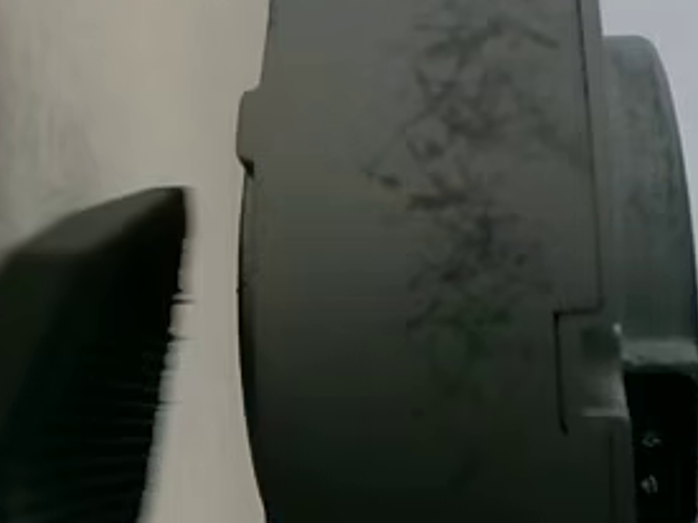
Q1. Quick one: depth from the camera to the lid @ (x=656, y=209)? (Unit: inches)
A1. Roughly 3.4 inches.

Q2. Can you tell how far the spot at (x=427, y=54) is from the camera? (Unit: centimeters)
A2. Roughly 8.8 centimeters.

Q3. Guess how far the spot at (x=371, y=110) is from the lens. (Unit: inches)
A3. Roughly 3.4 inches.

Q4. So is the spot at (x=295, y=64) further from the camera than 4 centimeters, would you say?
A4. Yes.

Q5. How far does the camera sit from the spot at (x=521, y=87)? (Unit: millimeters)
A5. Roughly 84 millimeters.

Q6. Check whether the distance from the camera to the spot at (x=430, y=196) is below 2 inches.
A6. No.

